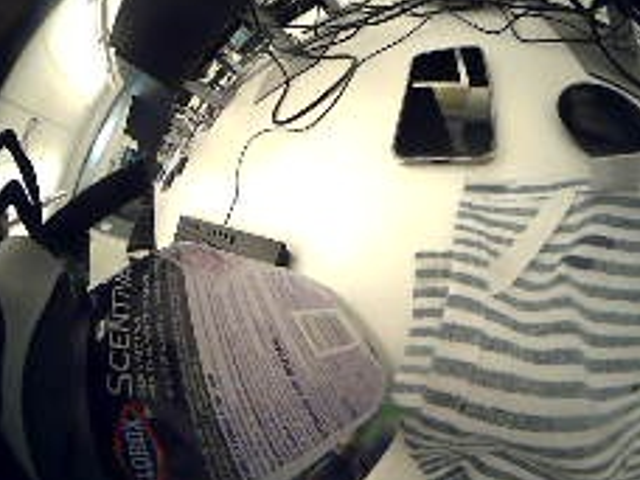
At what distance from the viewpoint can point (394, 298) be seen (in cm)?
9.4

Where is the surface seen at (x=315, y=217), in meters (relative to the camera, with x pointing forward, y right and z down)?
(0.146, -0.003, -0.016)

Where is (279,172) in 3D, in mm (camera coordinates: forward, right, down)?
(195, -38, -63)

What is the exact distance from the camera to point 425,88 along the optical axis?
0.113 meters

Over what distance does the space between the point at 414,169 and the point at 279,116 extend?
0.644ft

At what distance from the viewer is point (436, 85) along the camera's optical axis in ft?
0.355

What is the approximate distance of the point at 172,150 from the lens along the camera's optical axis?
557mm

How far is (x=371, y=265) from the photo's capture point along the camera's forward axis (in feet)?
0.353

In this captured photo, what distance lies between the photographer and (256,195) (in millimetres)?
207

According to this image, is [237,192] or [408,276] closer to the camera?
[408,276]

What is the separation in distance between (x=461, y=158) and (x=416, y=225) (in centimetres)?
4.1

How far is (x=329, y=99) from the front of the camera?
0.189m

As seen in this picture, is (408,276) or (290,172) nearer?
(408,276)

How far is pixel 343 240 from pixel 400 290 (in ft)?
0.150

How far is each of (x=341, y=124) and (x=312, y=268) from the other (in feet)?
0.392

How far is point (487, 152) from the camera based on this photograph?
0.077m

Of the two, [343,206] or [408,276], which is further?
[343,206]

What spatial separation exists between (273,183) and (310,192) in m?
0.053

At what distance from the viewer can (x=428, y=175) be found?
10.2cm

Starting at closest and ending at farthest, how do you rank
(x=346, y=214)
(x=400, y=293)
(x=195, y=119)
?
(x=400, y=293), (x=346, y=214), (x=195, y=119)

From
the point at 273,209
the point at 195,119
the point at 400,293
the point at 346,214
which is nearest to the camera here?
the point at 400,293

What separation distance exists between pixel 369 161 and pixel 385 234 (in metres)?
0.054

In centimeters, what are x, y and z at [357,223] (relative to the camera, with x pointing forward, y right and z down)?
(12.3, 2.2, -1.0)
